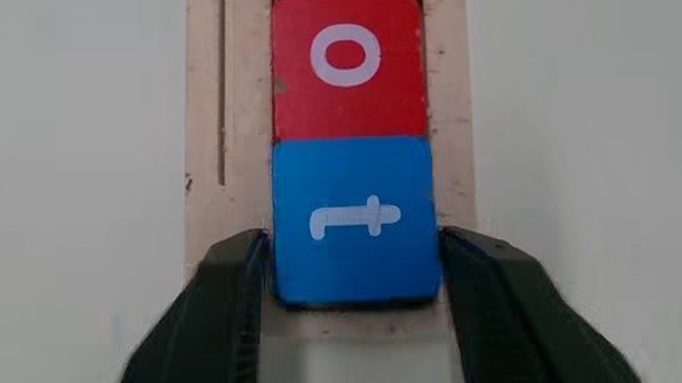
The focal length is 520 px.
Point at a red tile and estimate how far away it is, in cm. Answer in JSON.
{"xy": [363, 89], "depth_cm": 10.1}
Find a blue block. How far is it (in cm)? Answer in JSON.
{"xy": [352, 198], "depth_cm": 10.1}
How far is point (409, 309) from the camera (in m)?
0.10
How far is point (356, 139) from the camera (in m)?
0.10
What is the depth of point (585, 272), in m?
0.11
